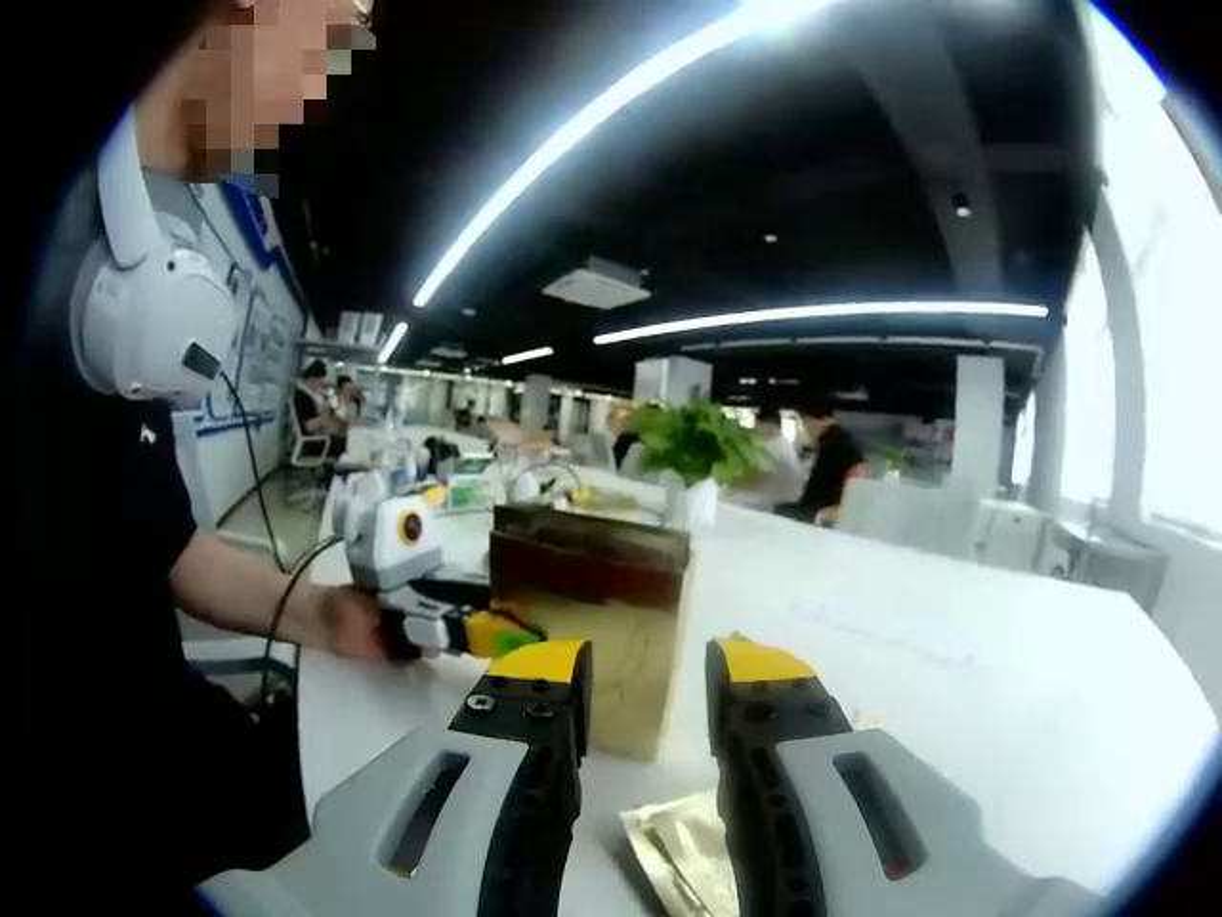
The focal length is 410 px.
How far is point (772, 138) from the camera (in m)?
1.837
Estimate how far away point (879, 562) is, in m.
0.779
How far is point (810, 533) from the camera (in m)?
1.032
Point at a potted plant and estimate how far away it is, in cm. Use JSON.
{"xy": [690, 440], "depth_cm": 96.9}
